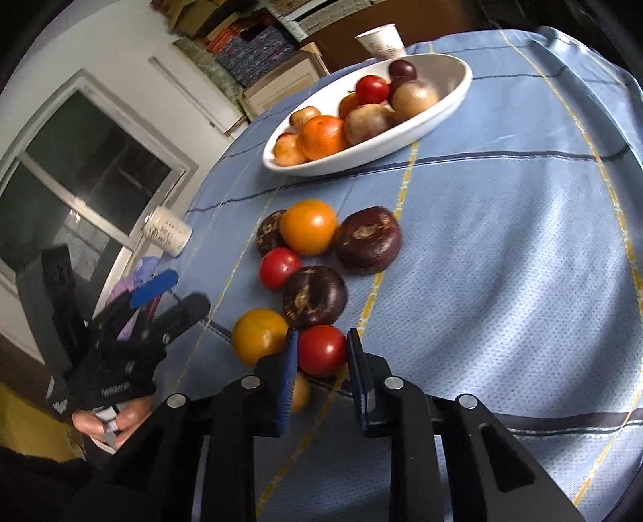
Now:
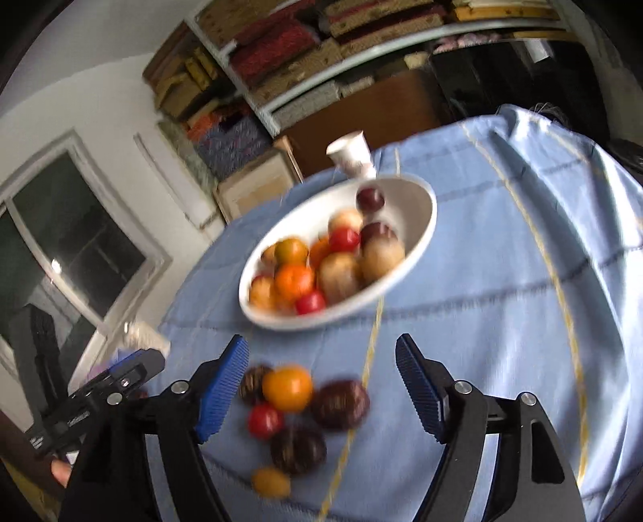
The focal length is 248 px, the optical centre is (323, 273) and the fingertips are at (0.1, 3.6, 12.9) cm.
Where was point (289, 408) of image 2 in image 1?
[308, 246]
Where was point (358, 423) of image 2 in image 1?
[388, 259]
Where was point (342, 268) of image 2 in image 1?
[371, 110]
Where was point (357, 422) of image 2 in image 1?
[386, 256]
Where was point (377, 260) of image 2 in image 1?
[409, 99]
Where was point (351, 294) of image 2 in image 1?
[382, 131]
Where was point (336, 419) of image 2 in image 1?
[361, 250]
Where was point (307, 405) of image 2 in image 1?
[330, 242]
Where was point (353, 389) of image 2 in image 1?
[382, 216]
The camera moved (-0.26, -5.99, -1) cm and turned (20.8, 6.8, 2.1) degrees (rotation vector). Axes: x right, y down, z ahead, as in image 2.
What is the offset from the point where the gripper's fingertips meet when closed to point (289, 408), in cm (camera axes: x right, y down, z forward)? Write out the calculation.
Same point in image 1: (308, 246)
Lens distortion: too large to triangulate
Estimated depth: about 16.1 cm
Right of the camera: about -2.5 cm
Down from the camera: about 9.8 cm
Offset = (right, down, depth) - fingertips = (-2.5, 9.8, 16.1) - (0.1, 3.6, 12.9) = (-2.6, 6.2, 3.2) cm
Is that point where the fingertips would close? no
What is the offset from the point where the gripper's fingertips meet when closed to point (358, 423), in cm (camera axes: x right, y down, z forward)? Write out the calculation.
Same point in image 1: (388, 259)
Lens distortion: too large to triangulate
Estimated depth: about 14.0 cm
Right of the camera: about 2.3 cm
Down from the camera: about 9.8 cm
Offset = (right, down, depth) - fingertips = (2.3, 9.8, 14.0) - (0.1, 3.6, 12.9) = (2.2, 6.2, 1.1) cm
Is that point where the fingertips would close? no
